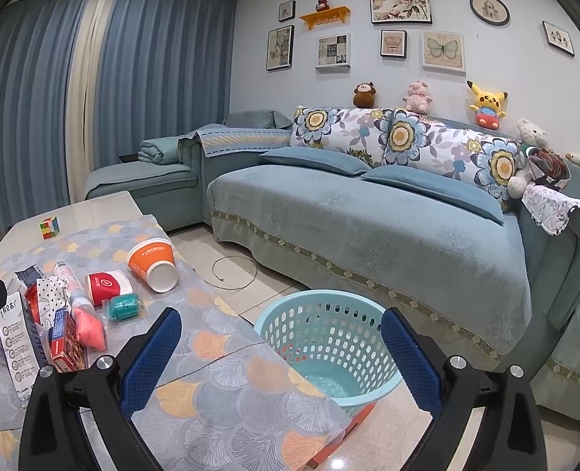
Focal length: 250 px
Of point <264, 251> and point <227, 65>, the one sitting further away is point <227, 65>.
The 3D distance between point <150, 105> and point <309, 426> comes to 102.0 inches.
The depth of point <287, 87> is 73.4 inches.
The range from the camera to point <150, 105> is 72.6 inches.
